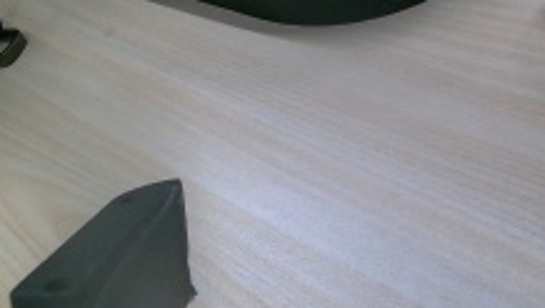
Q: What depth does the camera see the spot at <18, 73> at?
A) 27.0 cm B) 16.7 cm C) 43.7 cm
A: A) 27.0 cm
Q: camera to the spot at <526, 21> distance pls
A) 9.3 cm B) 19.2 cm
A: B) 19.2 cm
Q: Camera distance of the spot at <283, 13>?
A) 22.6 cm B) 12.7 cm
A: A) 22.6 cm
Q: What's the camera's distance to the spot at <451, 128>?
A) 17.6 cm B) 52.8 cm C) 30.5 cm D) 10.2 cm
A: A) 17.6 cm
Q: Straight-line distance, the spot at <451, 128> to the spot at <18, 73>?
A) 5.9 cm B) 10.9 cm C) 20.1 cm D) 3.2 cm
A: C) 20.1 cm
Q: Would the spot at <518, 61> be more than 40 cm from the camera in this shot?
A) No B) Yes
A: A) No
